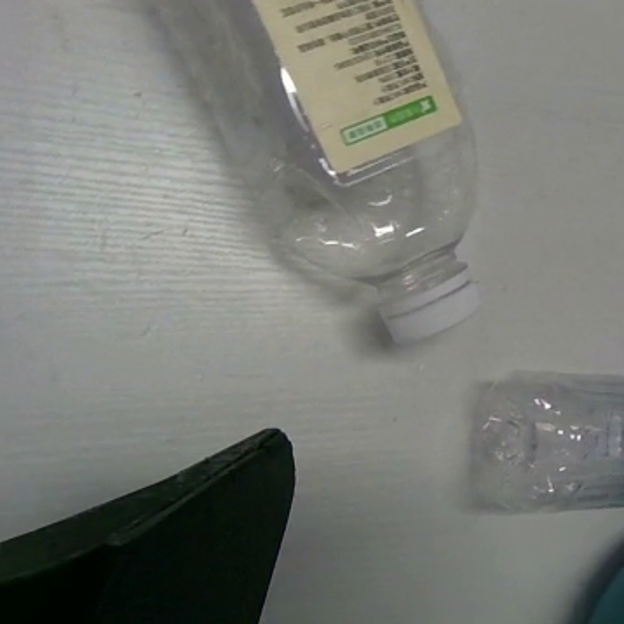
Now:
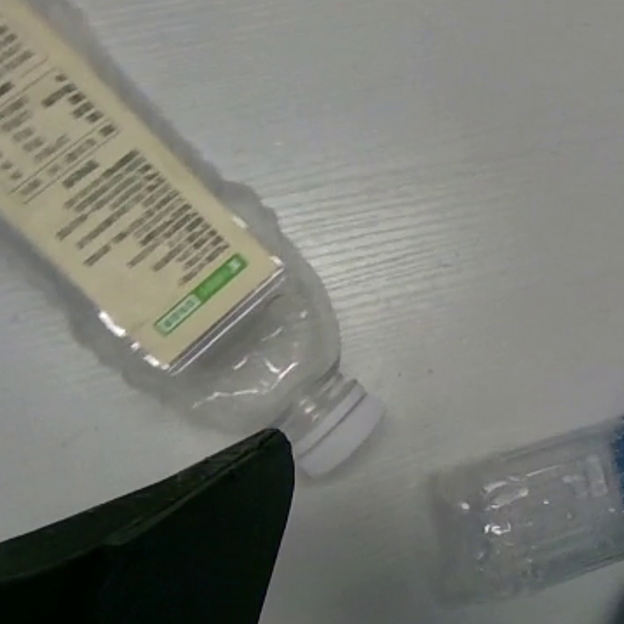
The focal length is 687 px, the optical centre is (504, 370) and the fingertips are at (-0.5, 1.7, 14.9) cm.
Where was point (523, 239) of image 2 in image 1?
[611, 199]
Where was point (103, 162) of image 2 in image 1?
out of view
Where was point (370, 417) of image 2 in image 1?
[471, 303]
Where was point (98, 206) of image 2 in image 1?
[326, 0]
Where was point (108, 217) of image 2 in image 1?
[332, 14]
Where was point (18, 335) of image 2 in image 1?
[136, 113]
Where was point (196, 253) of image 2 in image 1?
[396, 80]
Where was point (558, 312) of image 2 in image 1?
out of view
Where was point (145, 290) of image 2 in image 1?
[342, 96]
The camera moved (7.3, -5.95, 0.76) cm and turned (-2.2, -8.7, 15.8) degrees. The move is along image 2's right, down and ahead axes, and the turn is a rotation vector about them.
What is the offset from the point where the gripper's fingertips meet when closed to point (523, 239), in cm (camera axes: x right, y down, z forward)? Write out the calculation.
In image 1: (611, 199)
Lens distortion: small
Without the rotation = (611, 199) rotated by (2.2, 8.7, -15.8) degrees = (664, 127)
Parallax in x = 664 - 523 = 141 px
Pixels from centre = 664 - 504 = 160 px
Depth = (focal length * move right - pixels from centre * move ahead) / parallax = (687 * 7.3 - 160 * 0.76) / 141 = (5015.1 - 121.6) / 141 = 4893.5 / 141 = 34.7 cm
Right of the camera = (x - centre x) * depth / focal length = (523 - 504) * 34.7 / 687 = 1.0 cm
Down from the camera = (y - centre y) * depth / focal length = (239 - 370) * 34.7 / 687 = -6.6 cm
Offset = (right, down, depth) - fingertips = (1.0, -6.6, 34.7) - (-0.5, 1.7, 14.9) = (1.5, -8.3, 19.8) cm
Between the fingers? no
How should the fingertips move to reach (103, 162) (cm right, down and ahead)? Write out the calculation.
In image 1: out of view, so can't triangulate
Estimated depth ≈ 21.5 cm
Right of the camera ≈ -12.7 cm
Down from the camera ≈ -6.6 cm
Offset = (right, down, depth) - fingertips = (-12.7, -6.6, 21.5) - (-0.5, 1.7, 14.9) = (-12.2, -8.3, 6.6) cm
Between the fingers? no
